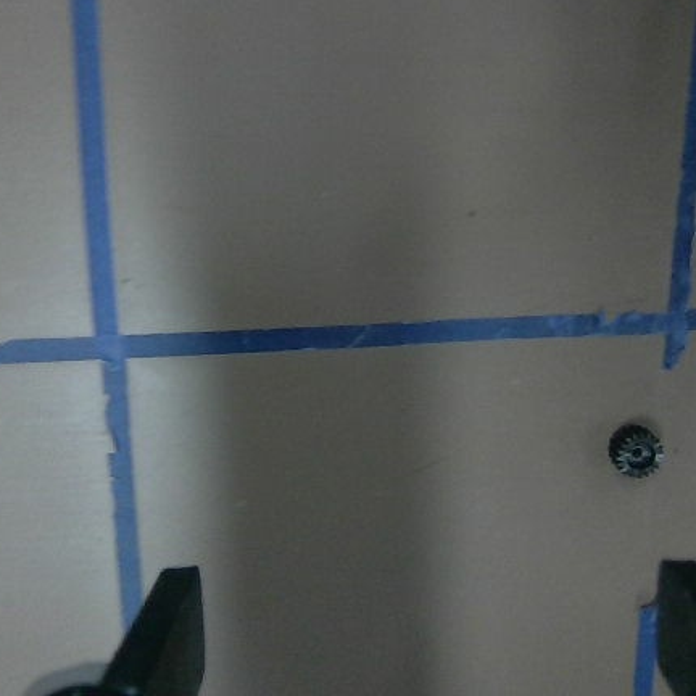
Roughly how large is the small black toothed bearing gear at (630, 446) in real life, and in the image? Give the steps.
Physical span ≈ 2.5 cm
Endpoints: (615, 431), (655, 471)
Span in pixels = √((655 - 615)² + (471 - 431)²) = 57 px
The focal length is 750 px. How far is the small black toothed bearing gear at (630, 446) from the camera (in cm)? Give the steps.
Depth = focal length · physical span / span in pixels = 750 · 2.5 / 57 = 32.9 cm
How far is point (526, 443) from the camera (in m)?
0.34
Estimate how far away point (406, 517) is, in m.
0.34
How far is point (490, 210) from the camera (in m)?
0.31
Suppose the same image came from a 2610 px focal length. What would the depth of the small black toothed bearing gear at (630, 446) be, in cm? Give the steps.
Depth = focal length · physical span / span in pixels = 2610 · 2.5 / 57 = 114.5 cm
